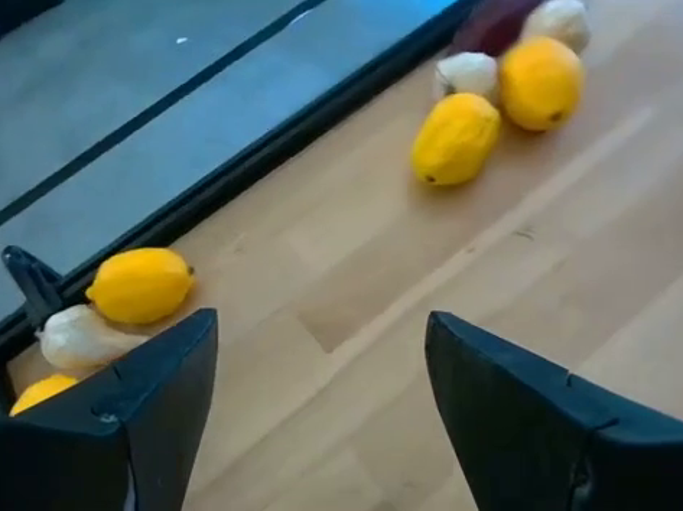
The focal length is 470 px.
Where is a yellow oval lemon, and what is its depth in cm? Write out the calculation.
Pixel: (459, 133)
Edge pixels: (431, 183), (480, 97)
Size in the image = √((480 - 431)² + (183 - 97)²) = 99 px
Actual size ≈ 6.5 cm
Depth = focal length · actual size / size in the image = 470 · 6.5 / 99 = 30.9 cm
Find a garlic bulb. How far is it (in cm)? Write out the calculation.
Pixel: (465, 71)
Edge pixels: (436, 75), (496, 78)
Size in the image = √((496 - 436)² + (78 - 75)²) = 60 px
Actual size ≈ 4.0 cm
Depth = focal length · actual size / size in the image = 470 · 4.0 / 60 = 31.3 cm
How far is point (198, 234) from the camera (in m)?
0.362
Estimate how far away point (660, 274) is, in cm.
27.4
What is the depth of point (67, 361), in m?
0.297
